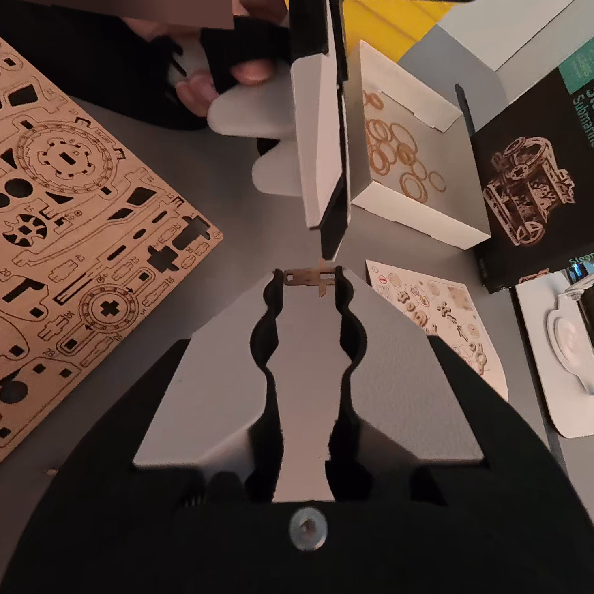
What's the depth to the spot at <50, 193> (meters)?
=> The camera is separated from the spot at <50, 193> by 0.170 m.
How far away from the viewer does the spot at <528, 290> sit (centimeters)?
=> The range from the camera to the spot at <528, 290> is 41.0 cm.
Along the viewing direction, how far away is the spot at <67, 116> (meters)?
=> The distance between the lens and the spot at <67, 116> is 0.182 m.
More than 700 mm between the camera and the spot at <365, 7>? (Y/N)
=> N.
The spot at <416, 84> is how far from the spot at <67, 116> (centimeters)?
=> As the crow flies, the spot at <67, 116> to the spot at <416, 84> is 36.2 cm.
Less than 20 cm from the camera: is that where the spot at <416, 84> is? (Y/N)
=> N.
